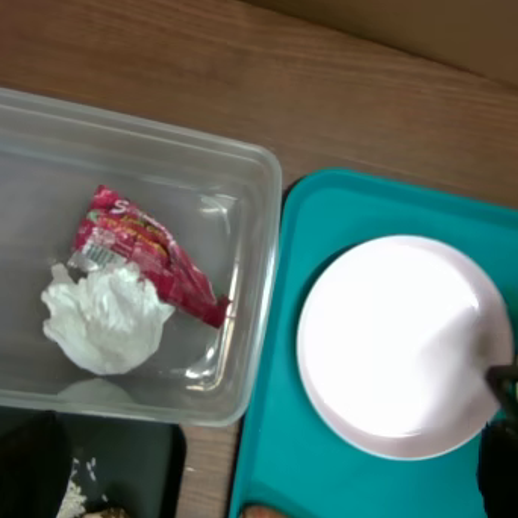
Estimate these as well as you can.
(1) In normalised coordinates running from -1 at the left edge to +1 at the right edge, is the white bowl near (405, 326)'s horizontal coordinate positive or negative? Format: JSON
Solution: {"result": "positive"}
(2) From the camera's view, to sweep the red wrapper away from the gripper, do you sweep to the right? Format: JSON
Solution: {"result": "no"}
